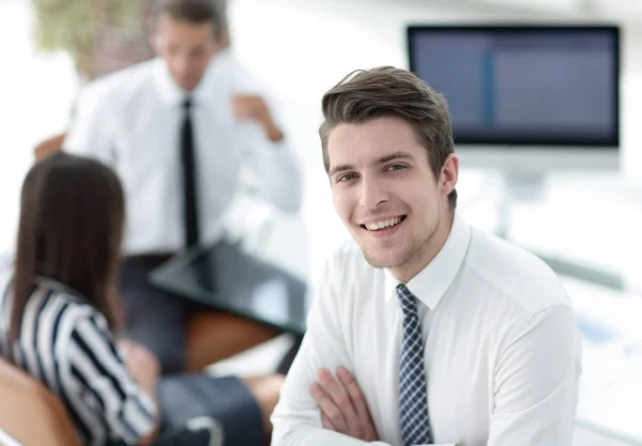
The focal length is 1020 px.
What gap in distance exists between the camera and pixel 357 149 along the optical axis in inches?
56.2

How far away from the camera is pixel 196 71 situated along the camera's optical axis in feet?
9.32

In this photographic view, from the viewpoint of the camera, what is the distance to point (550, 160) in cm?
261

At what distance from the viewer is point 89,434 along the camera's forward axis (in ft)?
6.71

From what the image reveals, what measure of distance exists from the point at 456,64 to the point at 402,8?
2.04 metres

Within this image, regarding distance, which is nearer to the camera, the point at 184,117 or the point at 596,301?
the point at 596,301

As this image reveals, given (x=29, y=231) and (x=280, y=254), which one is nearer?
(x=29, y=231)

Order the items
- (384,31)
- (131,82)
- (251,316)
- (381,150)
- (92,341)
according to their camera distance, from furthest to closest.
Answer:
(384,31) > (131,82) > (251,316) > (92,341) > (381,150)

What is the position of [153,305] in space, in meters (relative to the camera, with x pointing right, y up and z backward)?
(-0.44, -0.22, -2.67)

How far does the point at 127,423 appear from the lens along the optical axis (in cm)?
203

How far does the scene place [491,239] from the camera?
1.56 meters

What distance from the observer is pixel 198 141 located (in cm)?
291

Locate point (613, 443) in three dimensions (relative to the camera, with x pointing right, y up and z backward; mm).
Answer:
(539, -406, -1871)

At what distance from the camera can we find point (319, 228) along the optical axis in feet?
9.04

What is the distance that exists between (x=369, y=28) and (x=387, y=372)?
3135mm

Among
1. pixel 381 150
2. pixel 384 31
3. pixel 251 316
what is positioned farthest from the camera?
pixel 384 31

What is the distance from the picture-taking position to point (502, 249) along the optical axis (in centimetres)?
153

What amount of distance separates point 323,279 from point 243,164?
133cm

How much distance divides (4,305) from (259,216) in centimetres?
97

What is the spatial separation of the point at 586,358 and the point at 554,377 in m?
0.69

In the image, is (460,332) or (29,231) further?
(29,231)

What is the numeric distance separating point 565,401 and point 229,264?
140 centimetres

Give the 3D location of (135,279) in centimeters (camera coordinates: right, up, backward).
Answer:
(-50, -15, -274)
